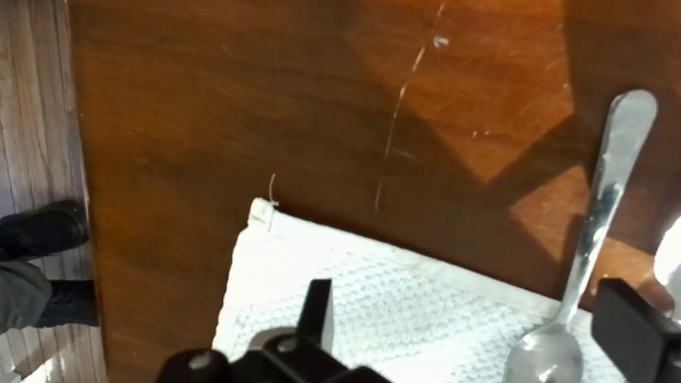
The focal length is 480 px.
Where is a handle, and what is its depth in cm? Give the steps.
Location: (633, 108)
Endpoints: (566, 283), (641, 90)
Apparent size = √((641 - 566)² + (283 - 90)²) = 207 px
Physical size ≈ 7.1 cm
Depth = focal length × physical size / apparent size = 480 × 7.1 / 207 = 16.5 cm
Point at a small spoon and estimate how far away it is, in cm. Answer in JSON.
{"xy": [543, 376], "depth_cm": 19.0}
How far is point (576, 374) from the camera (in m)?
0.19
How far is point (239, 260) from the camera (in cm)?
20.3
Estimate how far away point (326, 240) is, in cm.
19.2
